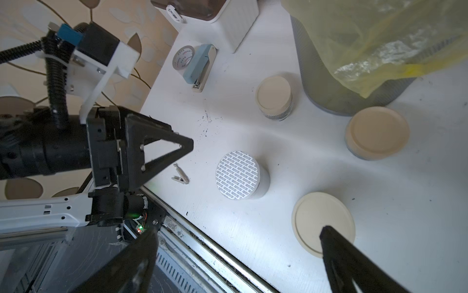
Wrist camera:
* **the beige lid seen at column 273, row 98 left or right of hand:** Right
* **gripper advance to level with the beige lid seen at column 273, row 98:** 30.1 centimetres
